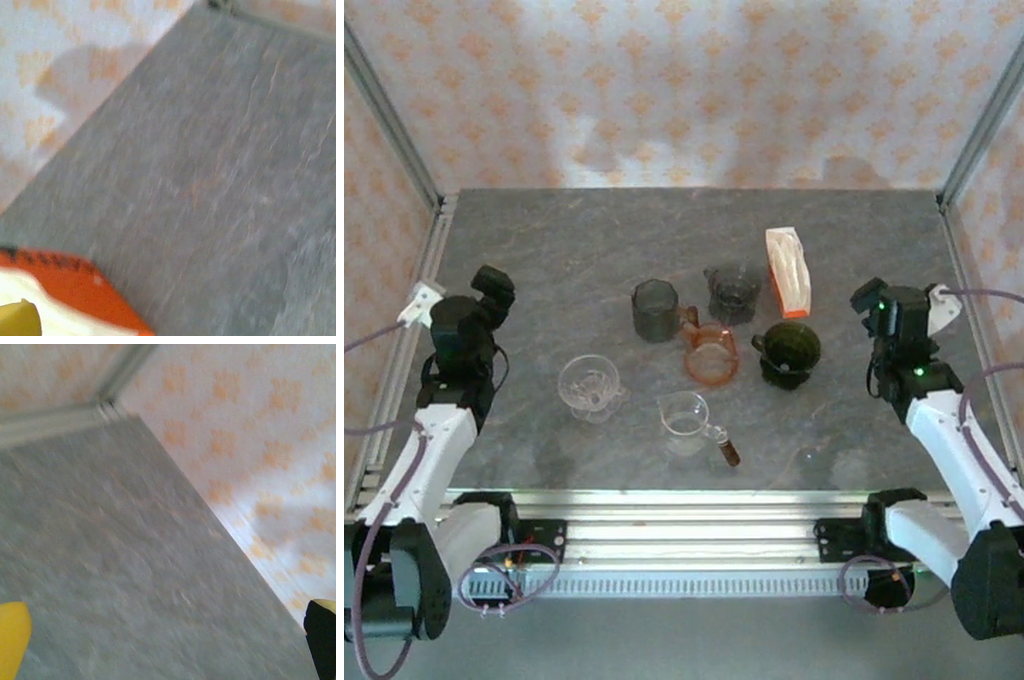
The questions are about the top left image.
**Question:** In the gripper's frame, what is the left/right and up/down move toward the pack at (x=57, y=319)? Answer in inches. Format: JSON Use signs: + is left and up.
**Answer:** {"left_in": 4.3, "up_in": -4.6}

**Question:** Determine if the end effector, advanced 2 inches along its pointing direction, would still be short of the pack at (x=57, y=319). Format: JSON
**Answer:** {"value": true}

